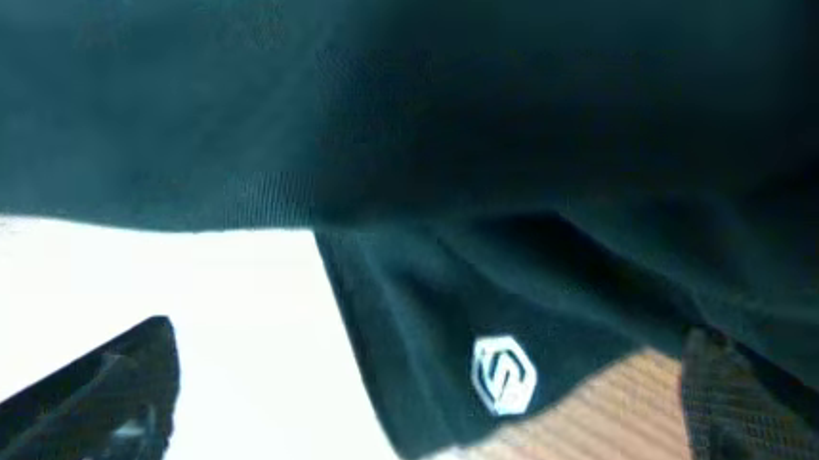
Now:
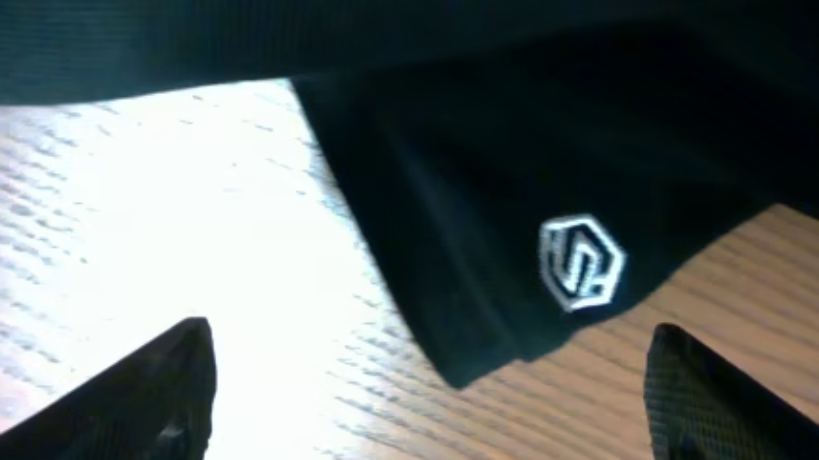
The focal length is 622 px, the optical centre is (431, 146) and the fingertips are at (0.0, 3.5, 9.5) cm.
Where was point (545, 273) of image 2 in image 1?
[475, 379]
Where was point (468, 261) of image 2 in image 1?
[420, 362]
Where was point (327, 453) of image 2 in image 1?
out of view
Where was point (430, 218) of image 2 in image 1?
[394, 329]
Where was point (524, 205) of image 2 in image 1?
[463, 327]
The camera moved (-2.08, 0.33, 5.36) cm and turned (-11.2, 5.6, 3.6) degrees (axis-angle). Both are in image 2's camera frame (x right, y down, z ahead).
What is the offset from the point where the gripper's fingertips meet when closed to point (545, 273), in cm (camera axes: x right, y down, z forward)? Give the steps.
Match in image 1: (475, 379)
Lens distortion: small
Corrected for the turn = (475, 379) rotated by (11.2, -5.6, -3.6) degrees = (423, 247)
Parallax in x = 423 − 545 = -122 px
Pixels from centre = 423 − 431 = -8 px
Depth = (focal length × move right − pixels from centre × move ahead) ÷ parallax = (622 × (-2.08) − (-8) × 5.36) ÷ (-122) = (-1293.76 − (-42.88)) ÷ (-122) = -1250.88 ÷ (-122) = 10.3 cm
Right of the camera = (x − centre x) × depth ÷ focal length = (545 − 431) × 10.3 ÷ 622 = 1.9 cm
Down from the camera = (y − centre y) × depth ÷ focal length = (273 − 146) × 10.3 ÷ 622 = 2.1 cm
Offset = (right, down, depth) − fingertips = (1.9, 2.1, 10.3) − (0.0, 3.5, 9.5) = (1.9, -1.4, 0.8) cm
If I closed now, would that point be between the fingertips? maybe
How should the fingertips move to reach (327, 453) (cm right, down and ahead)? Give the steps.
Match in image 1: out of view, so can't triangulate
Depth by eye ≈ 14.4 cm
Right of the camera = (x − centre x) × depth ÷ focal length = (327 − 431) × 14.4 ÷ 622 = -2.4 cm
Down from the camera = (y − centre y) × depth ÷ focal length = (453 − 146) × 14.4 ÷ 622 = 7.1 cm
Offset = (right, down, depth) − fingertips = (-2.4, 7.1, 14.4) − (0.0, 3.5, 9.5) = (-2.4, 3.6, 4.9) cm
If I closed now, would that point be between the fingertips? no
